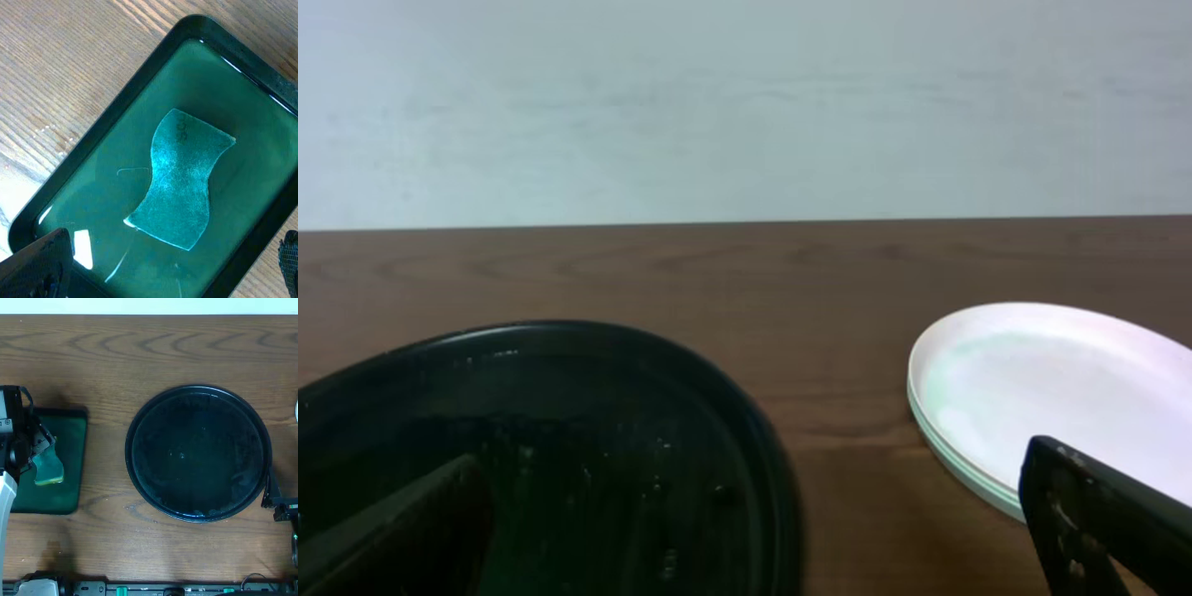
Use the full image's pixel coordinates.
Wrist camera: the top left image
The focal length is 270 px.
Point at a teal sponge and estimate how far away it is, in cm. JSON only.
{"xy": [181, 179], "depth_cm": 24.2}
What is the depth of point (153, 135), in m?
0.25
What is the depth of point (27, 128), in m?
0.27
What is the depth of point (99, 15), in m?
0.28
